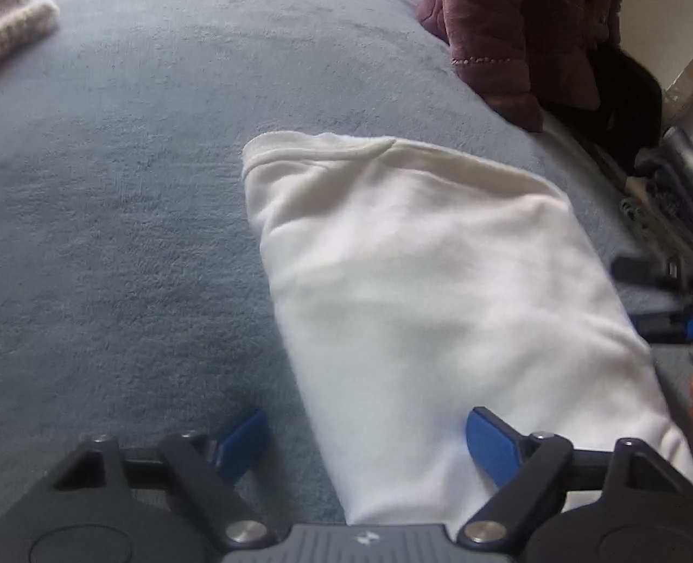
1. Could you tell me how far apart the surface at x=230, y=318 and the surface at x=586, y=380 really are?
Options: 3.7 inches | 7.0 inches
7.0 inches
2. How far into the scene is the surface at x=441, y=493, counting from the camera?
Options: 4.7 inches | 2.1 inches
4.7 inches
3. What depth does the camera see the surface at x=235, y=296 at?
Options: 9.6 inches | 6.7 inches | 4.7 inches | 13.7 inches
6.7 inches
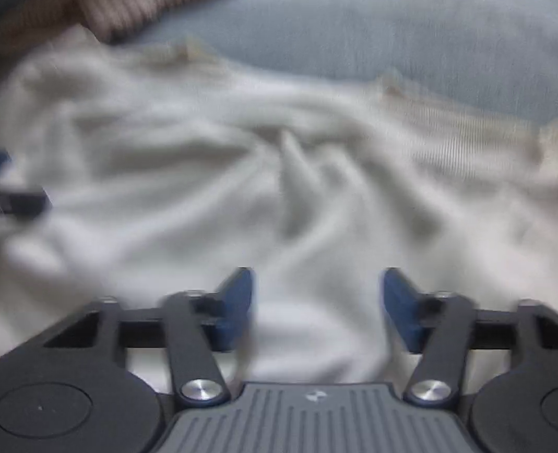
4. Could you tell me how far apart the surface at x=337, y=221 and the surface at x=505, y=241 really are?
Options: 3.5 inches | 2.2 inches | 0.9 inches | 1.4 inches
3.5 inches
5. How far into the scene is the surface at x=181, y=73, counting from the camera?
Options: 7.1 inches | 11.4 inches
11.4 inches
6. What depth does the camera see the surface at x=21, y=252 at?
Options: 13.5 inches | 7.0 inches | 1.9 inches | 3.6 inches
7.0 inches
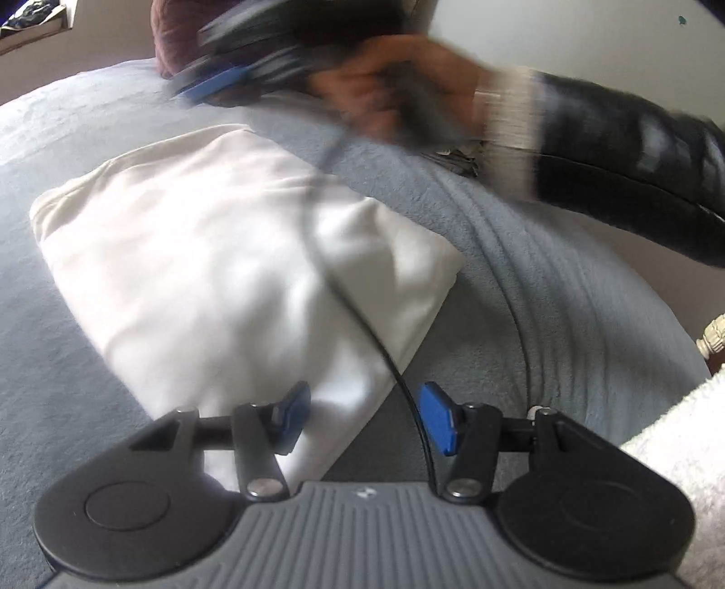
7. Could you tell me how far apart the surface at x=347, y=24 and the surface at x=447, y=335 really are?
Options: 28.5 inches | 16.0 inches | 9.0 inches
9.0 inches
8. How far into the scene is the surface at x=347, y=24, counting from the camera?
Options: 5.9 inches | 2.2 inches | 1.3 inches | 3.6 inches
5.9 inches
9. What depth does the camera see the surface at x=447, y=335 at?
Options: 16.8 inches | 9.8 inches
9.8 inches
